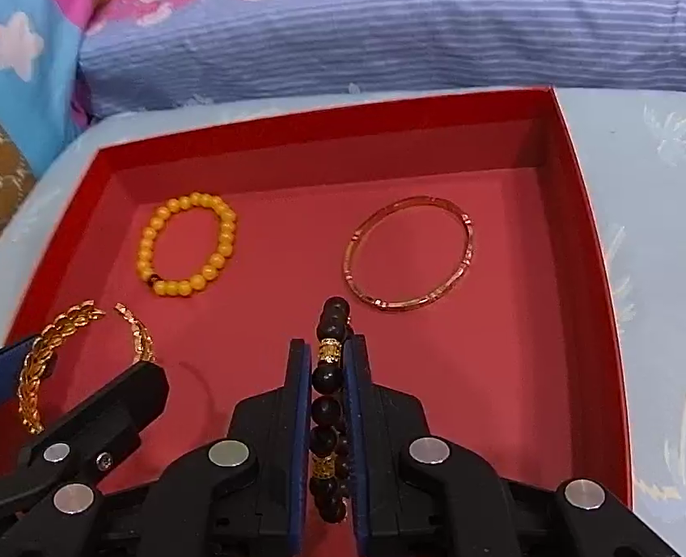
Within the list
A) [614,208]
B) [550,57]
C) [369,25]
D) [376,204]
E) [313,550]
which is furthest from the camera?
[369,25]

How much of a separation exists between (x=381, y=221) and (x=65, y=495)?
7.51 inches

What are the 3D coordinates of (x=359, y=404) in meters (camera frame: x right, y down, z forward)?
(0.003, 0.025, 0.098)

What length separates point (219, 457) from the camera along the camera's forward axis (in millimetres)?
79

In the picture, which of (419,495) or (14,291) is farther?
(14,291)

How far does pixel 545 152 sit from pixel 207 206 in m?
0.178

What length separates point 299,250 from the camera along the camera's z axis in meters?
0.238

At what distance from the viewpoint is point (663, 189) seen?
0.666ft

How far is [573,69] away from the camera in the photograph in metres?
0.275

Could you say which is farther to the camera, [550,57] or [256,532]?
[550,57]

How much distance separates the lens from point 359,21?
11.92 inches

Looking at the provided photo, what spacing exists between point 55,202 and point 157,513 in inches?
12.88

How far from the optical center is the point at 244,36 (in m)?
0.332

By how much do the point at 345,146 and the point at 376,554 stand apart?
7.69 inches

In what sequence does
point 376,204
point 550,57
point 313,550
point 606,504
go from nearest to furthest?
point 606,504
point 313,550
point 376,204
point 550,57

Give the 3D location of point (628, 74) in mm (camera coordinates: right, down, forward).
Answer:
(183, -125, 263)

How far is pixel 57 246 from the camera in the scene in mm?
224

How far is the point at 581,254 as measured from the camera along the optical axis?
16.3 cm

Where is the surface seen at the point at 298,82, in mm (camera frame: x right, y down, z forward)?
(-33, -144, 350)

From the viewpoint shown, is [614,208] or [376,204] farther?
[376,204]

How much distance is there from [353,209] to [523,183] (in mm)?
84

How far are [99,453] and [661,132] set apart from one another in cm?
28.2

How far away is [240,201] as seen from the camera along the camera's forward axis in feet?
0.870
